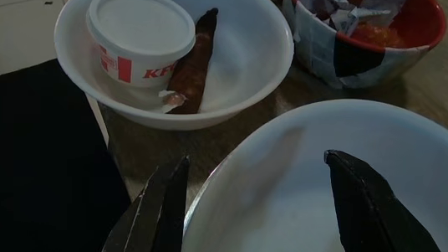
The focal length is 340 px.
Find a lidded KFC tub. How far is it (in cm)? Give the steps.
Pixel: (140, 30)
Edge pixels: (87, 12), (179, 58)
Span in the image = sqrt((179 - 87)^2 + (58 - 12)^2) = 103 px
Actual span ≈ 5.8 cm
Distance = focal length * actual span / span in the image = 340 * 5.8 / 103 = 19.1 cm
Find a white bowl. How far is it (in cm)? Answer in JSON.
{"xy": [241, 47], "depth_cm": 25.2}
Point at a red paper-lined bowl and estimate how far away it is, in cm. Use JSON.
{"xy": [394, 18], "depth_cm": 28.2}
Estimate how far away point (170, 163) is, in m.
0.10
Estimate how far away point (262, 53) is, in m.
0.24
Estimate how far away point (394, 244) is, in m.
0.07
